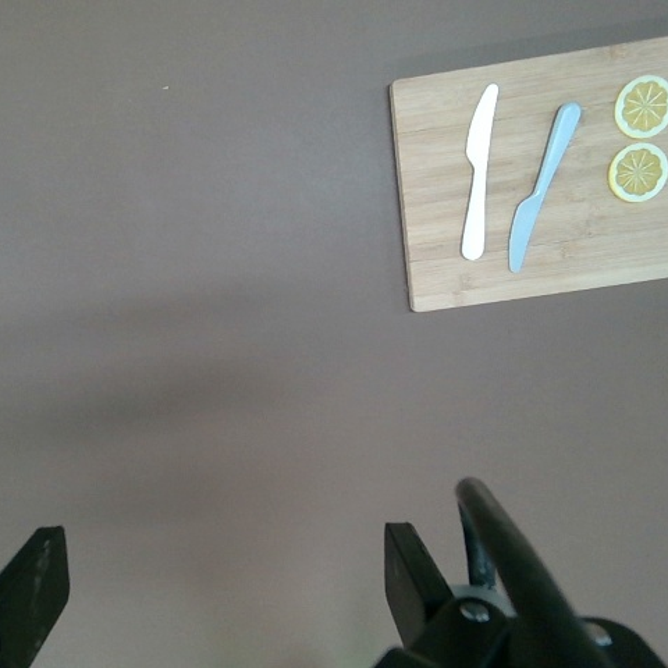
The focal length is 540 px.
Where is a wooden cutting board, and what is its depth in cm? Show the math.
Position in the image: (596, 240)
Opposite edges: (540, 57), (573, 290)
Apparent size = √((573 − 540)² + (290 − 57)²) = 235 px
Physical size ≈ 24.0 cm
Distance = focal length × physical size ÷ apparent size = 540 × 24.0 ÷ 235 = 55.1 cm
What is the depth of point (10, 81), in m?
0.558
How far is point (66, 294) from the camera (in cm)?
60.1
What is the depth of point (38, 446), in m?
0.636
